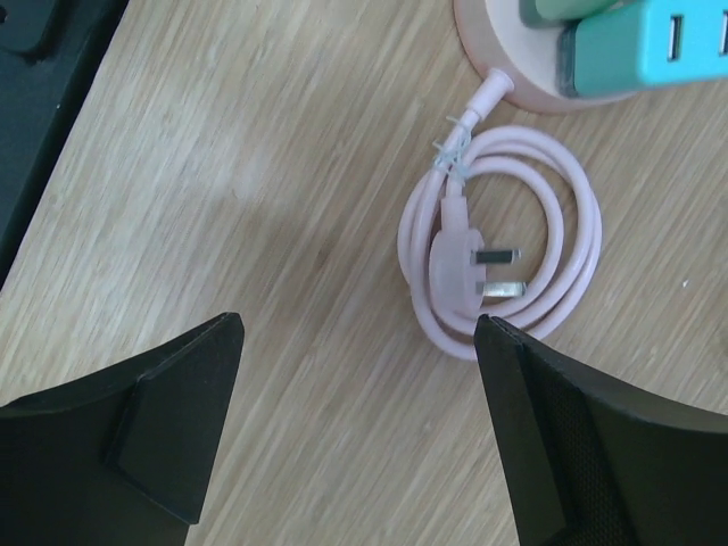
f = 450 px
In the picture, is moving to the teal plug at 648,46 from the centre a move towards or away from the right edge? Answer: towards
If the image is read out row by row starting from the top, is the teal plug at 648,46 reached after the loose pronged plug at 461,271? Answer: no
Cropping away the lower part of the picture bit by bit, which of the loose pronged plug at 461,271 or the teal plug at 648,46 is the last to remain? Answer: the teal plug
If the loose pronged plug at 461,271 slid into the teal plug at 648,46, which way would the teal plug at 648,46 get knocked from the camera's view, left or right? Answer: right
